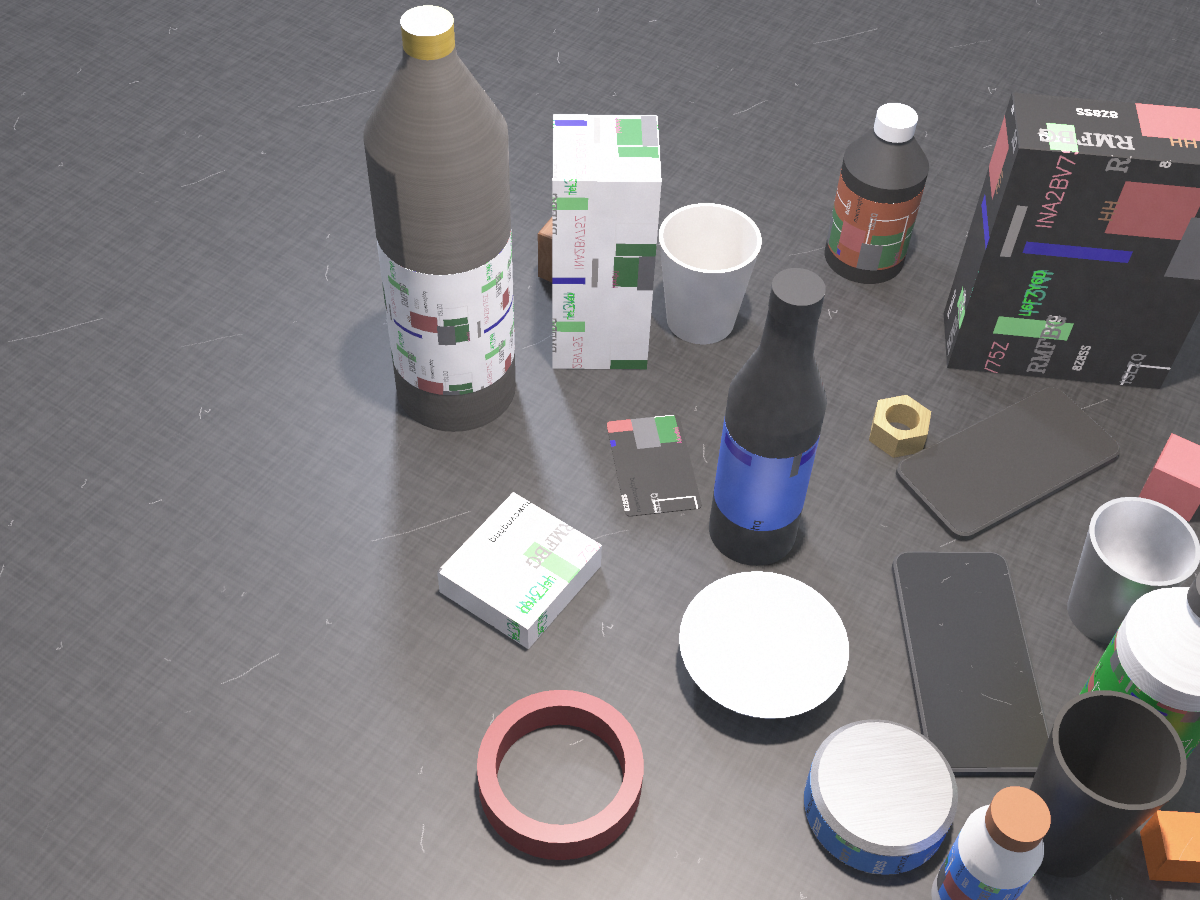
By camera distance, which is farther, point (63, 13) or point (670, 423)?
point (63, 13)

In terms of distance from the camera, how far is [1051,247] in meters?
0.951

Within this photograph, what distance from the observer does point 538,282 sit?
110.0 centimetres

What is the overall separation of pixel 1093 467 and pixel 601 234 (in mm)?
387

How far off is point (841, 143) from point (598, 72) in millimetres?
234

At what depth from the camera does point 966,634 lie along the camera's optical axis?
0.895 m

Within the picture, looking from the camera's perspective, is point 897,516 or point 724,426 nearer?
point 724,426

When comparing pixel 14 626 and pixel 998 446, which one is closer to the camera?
pixel 14 626

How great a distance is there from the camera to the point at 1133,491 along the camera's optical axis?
3.225 ft

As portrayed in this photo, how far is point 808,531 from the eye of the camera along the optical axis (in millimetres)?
953

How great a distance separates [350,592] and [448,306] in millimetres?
198

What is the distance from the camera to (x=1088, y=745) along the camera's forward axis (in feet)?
2.572

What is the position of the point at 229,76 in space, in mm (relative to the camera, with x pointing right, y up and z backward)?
(-335, 338, -1257)

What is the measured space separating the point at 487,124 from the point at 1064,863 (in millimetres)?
541

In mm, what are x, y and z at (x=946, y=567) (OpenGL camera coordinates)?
(231, -78, -927)

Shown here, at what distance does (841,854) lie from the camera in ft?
2.607

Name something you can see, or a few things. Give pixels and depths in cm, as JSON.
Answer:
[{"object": "bottle", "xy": [443, 231], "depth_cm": 85.2}, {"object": "cup", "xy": [706, 246], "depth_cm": 105.9}]

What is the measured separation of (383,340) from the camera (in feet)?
3.464
